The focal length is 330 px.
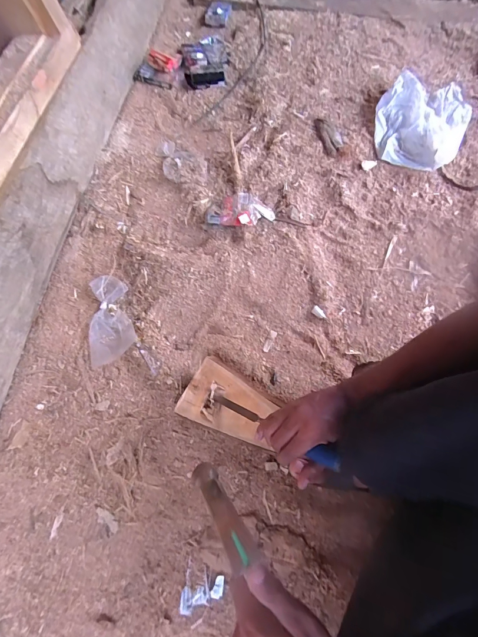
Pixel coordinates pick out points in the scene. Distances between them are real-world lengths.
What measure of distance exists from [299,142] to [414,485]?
2.338 feet

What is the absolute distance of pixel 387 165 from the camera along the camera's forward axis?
2.364 ft

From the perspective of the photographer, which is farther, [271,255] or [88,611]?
[271,255]

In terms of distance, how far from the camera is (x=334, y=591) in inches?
18.13

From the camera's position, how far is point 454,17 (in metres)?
0.934

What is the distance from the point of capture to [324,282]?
63.1cm

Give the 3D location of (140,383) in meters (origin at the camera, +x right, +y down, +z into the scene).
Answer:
(-0.176, 0.116, 0.597)

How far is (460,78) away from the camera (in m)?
0.793

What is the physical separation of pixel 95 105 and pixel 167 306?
1.645ft

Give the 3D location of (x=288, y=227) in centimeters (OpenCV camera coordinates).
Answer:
(10.1, -18.5, 67.9)

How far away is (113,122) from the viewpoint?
801 mm

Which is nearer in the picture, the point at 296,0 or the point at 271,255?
the point at 271,255

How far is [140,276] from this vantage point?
664 mm

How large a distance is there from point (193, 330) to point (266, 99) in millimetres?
611

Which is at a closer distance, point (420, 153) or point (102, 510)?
point (102, 510)

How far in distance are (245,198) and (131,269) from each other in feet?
0.903

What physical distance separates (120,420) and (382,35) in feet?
3.769

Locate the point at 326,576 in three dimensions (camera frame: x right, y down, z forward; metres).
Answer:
(0.122, 0.358, 0.464)

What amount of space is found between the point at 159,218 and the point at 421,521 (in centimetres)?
68.4

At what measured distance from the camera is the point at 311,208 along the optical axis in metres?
0.698

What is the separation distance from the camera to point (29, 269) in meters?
0.607

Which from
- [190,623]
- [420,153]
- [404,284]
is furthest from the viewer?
[420,153]

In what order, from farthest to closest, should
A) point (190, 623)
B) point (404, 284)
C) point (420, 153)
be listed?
1. point (420, 153)
2. point (404, 284)
3. point (190, 623)
